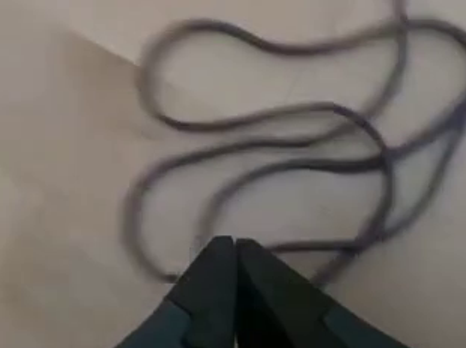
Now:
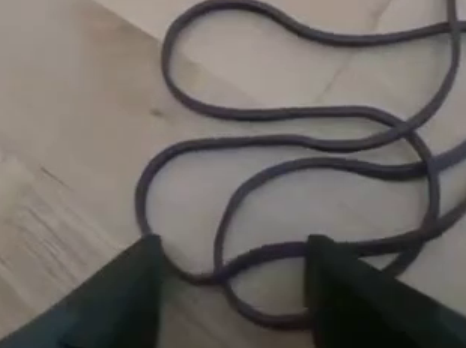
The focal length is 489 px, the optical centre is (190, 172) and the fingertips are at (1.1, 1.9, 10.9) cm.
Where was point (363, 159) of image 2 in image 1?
[325, 159]
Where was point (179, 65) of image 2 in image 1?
[159, 88]
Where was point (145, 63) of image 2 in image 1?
[126, 88]
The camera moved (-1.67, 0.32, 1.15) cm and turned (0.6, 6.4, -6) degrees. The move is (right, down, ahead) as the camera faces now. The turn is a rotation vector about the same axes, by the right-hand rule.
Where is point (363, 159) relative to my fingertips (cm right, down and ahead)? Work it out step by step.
In image 1: (325, 159)
Lens distortion: small
With the camera's turn undone = (325, 159) rotated by (-0.6, -6.4, 6) degrees = (268, 175)
Disparity in x = 268 - 363 = -95 px
Pixels from centre = 268 - 190 = 78 px
Depth = (focal length * move right - pixels from centre * move ahead) / disparity = (489 * (-1.67) - 78 * 1.15) / (-95) = (-816.63 - 89.7) / (-95) = -906.33 / (-95) = 9.5 cm
Right of the camera = (x - centre x) * depth / focal length = (363 - 190) * 9.5 / 489 = 3.4 cm
Down from the camera = (y - centre y) * depth / focal length = (159 - 172) * 9.5 / 489 = -0.3 cm
From the fingertips = (right, down, depth) - fingertips = (3.4, -0.3, 9.5) - (1.1, 1.9, 10.9) = (2.3, -2.2, -1.4) cm
Between the fingers? no
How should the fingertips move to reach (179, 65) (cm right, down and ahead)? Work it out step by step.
In image 1: (159, 88)
Lens distortion: small
With the camera's turn undone = (159, 88) rotated by (-0.6, -6.4, 6) degrees = (113, 87)
Disparity in x = 113 - 179 = -66 px
Pixels from centre = 113 - 190 = -77 px
Depth = (focal length * move right - pixels from centre * move ahead) / disparity = (489 * (-1.67) - (-77) * 1.15) / (-66) = (-816.63 - (-88.55)) / (-66) = -728.08 / (-66) = 11.0 cm
Right of the camera = (x - centre x) * depth / focal length = (179 - 190) * 11.0 / 489 = -0.2 cm
Down from the camera = (y - centre y) * depth / focal length = (65 - 172) * 11.0 / 489 = -2.4 cm
From the fingertips = (right, down, depth) - fingertips = (-0.2, -2.4, 11.0) - (1.1, 1.9, 10.9) = (-1.3, -4.3, 0.1) cm
Between the fingers? no
